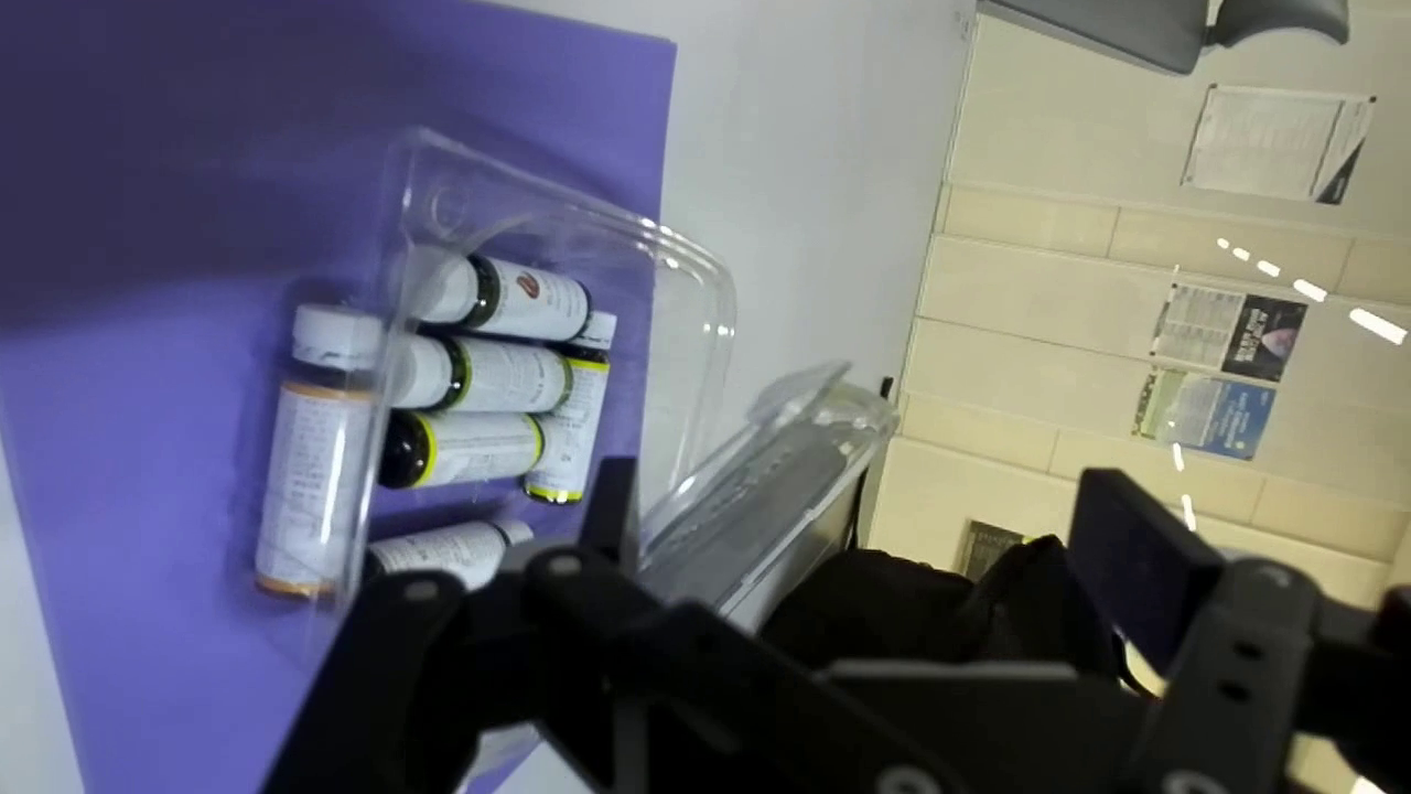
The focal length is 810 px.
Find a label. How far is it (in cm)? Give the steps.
Location: (541, 312)
Edges: (529, 338), (540, 270)
Span in the image = √((540 − 529)² + (338 − 270)²) = 69 px
Actual span ≈ 2.3 cm
Distance from the camera = focal length × actual span ÷ span in the image = 810 × 2.3 ÷ 69 = 27.0 cm
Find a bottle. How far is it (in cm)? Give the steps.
Location: (331, 378)
Edges: (298, 596), (341, 308)
Span in the image = √((341 − 298)² + (596 − 308)²) = 291 px
Actual span ≈ 7.6 cm
Distance from the camera = focal length × actual span ÷ span in the image = 810 × 7.6 ÷ 291 = 21.2 cm
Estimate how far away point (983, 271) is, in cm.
417.1
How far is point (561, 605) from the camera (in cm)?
10.7
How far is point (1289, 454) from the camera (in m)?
3.899
